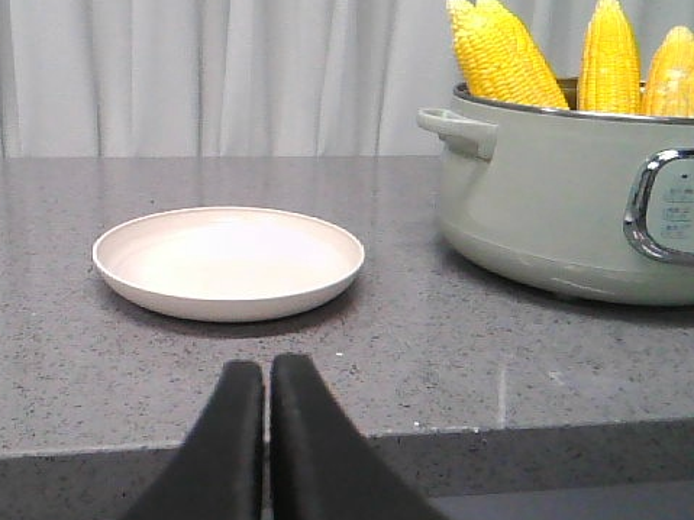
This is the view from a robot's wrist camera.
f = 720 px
(1) What is the forward (approach-axis) distance from the jaw tips to the white plate? I need it in metres. Tell me briefly.
Solution: Roughly 0.404 m.
(2) Am I, at my fingertips, closer than 0.2 m to the pot? (yes/no)
Solution: No.
(3) How far must the arm move sideways so the gripper is aligned with the white plate? I need it in metres. Tell me briefly.
Solution: Estimate: 0.036 m left.
